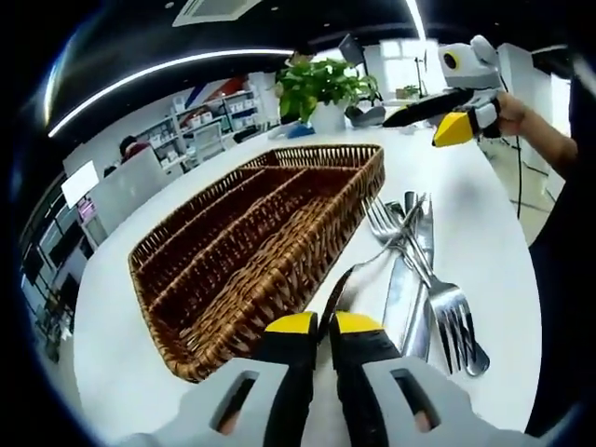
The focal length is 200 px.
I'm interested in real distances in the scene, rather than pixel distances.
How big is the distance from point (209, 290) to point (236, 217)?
132 mm

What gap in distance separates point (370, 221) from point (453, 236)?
0.094 meters

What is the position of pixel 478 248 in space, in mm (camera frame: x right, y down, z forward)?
(160, 19, 146)

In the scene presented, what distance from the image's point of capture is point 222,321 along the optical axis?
0.141 metres

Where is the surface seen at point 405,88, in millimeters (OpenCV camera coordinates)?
(1679, -2659, 2750)

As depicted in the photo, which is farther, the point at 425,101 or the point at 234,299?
the point at 425,101

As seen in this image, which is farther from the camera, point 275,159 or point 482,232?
point 275,159

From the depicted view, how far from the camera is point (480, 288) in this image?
116 millimetres

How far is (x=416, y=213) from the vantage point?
0.669 ft

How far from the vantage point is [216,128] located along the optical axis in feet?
6.867

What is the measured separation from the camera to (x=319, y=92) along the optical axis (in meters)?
0.548

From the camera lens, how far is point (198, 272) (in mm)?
148

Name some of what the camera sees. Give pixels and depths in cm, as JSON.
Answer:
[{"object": "spoon", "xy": [385, 250], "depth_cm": 17.6}, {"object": "white table", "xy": [484, 223], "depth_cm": 16.6}, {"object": "potted plant", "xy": [321, 87], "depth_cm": 52.9}, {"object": "brown wicker basket", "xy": [244, 237], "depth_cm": 18.9}]

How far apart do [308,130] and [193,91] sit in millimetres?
4395

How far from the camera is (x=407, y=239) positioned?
17.6cm

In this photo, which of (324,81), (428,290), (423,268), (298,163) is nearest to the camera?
(428,290)

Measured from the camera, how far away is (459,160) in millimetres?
308

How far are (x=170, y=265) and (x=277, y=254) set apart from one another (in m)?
0.141
